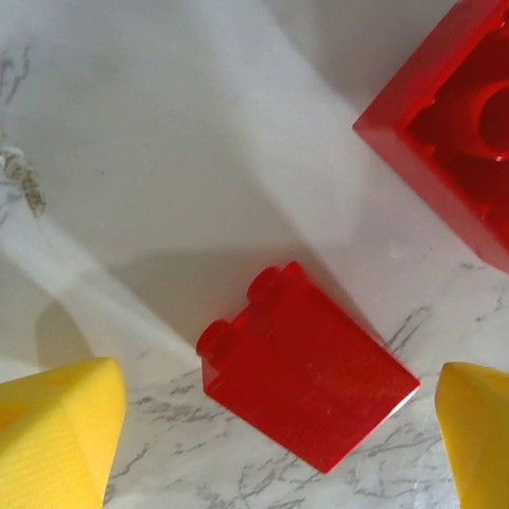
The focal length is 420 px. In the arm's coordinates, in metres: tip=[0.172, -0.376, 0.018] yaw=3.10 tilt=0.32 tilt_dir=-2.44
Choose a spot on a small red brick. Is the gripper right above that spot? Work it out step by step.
Small red brick: pixel (304, 376)
Going straight down, the gripper lands at: (280, 382)
Offset right in the image ≈ 0.004 m
Offset up in the image ≈ 0.006 m
Image right, in the arm's axes = (cos(yaw), sin(yaw)) = (cos(3.10), sin(3.10)) = (-0.999, 0.042)
Image up, in the arm's axes = (-sin(yaw), cos(yaw)) = (-0.042, -0.999)
Move = offset right × image right + offset up × image up = 0.004 × (-0.999, 0.042) + 0.006 × (-0.042, -0.999) = (-0.004, -0.006) m
Goal = tip + move = (0.172, -0.376) + (-0.004, -0.006) = (0.168, -0.382) m
Length of the move = √((-0.004)² + (-0.006)²) = 0.007 m
Lined up (within 0.02 m)? 0.007 < 0.02, so yes
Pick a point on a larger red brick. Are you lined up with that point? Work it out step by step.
Larger red brick: pixel (501, 127)
Going straight down, the gripper lands at: (280, 382)
Offset right in the image ≈ 0.038 m
Offset up in the image ≈ 0.057 m
Image right, in the arm's axes = (cos(yaw), sin(yaw)) = (cos(3.10), sin(3.10)) = (-0.999, 0.042)
Image up, in the arm's axes = (-sin(yaw), cos(yaw)) = (-0.042, -0.999)
Move = offset right × image right + offset up × image up = 0.038 × (-0.999, 0.042) + 0.057 × (-0.042, -0.999) = (-0.040, -0.055) m
Goal = tip + move = (0.172, -0.376) + (-0.040, -0.055) = (0.132, -0.431) m
Length of the move = √((-0.040)² + (-0.055)²) = 0.068 m
Lined up (within 0.02 m)? 0.068 ≥ 0.02, so no
